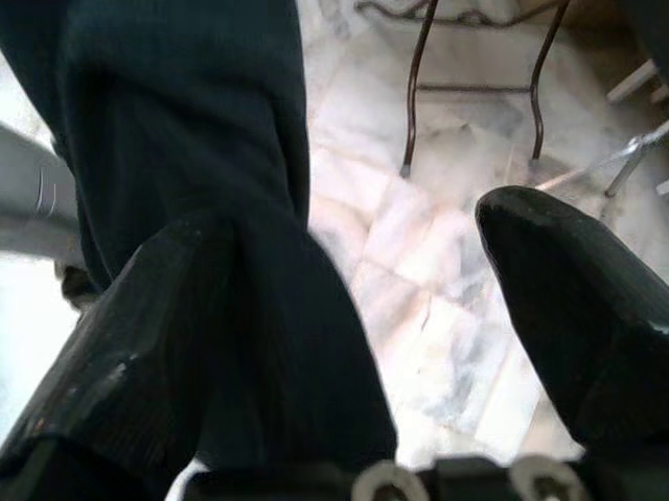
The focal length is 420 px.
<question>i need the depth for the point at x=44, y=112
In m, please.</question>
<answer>0.109</answer>
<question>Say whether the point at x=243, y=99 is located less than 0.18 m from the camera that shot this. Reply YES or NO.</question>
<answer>YES.</answer>
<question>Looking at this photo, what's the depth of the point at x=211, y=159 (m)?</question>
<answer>0.100</answer>
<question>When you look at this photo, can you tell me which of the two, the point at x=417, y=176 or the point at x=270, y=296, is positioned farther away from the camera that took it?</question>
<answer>point at x=417, y=176</answer>
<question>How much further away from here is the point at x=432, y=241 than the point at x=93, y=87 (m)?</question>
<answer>0.997</answer>
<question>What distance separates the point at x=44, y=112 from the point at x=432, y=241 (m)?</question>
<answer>1.032</answer>
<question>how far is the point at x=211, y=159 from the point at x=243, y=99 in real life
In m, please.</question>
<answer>0.016</answer>
